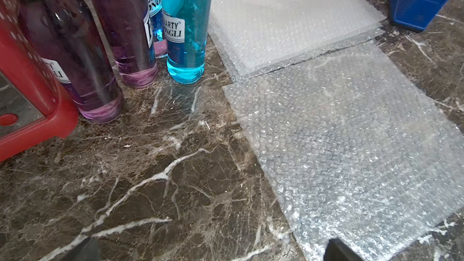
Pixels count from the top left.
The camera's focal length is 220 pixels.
- Project the fingertip-to-blue bottle vector onto the approach axis: how long is it in m?
- Something like 0.186 metres.
- Is the blue bottle left or right of the robot hand?
- Pretty sure it's left.
